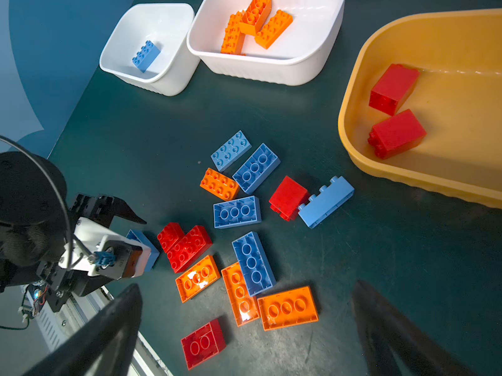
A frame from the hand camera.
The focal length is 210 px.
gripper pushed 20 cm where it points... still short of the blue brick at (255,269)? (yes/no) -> no
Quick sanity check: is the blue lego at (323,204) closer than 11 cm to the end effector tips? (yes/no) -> no
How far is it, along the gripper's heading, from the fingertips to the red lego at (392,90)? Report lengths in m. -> Something like 0.203 m.
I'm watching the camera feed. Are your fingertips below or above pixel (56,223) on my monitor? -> The fingertips appear below pixel (56,223) in the shot.
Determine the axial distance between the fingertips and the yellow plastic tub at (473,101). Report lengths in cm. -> About 18.8 cm along the axis.
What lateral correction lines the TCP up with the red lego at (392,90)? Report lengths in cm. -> That's 17.7 cm to the right.
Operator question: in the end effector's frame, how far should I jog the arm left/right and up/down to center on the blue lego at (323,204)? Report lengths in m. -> To center the blue lego at (323,204) on the tool axis, the gripper moves 0.095 m to the right and 0.043 m down.
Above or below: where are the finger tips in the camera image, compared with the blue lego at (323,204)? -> In the camera image, the finger tips are below the blue lego at (323,204).
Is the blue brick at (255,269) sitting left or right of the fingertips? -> It's right for the blue brick at (255,269).
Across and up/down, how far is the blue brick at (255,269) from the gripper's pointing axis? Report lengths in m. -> It's 0.020 m to the right and 0.127 m down.
